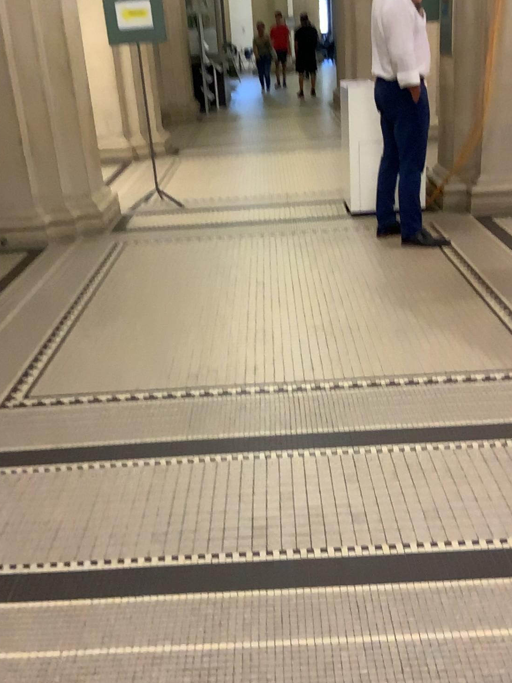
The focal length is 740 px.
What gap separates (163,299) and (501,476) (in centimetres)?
226

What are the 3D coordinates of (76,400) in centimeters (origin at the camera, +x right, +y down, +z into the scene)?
(-75, 24, 312)

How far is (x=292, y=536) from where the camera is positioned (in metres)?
2.22

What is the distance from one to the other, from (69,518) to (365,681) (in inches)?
42.5

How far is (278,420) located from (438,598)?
3.42 feet

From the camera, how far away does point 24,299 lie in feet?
14.2

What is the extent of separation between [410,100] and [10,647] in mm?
3987

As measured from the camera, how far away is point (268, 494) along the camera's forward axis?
7.95 feet

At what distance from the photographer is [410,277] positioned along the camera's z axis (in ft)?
13.6

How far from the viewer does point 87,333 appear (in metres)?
3.76

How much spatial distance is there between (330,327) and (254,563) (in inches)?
66.4

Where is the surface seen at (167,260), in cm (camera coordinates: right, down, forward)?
(-57, -52, 475)

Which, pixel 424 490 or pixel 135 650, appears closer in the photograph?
pixel 135 650

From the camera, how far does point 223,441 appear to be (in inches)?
108

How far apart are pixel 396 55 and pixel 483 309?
1906mm

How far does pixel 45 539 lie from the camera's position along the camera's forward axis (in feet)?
7.52

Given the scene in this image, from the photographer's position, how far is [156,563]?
216 cm

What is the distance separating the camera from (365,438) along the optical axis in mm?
2682

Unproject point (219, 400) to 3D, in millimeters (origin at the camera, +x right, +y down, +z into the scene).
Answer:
(-149, 238, 3044)
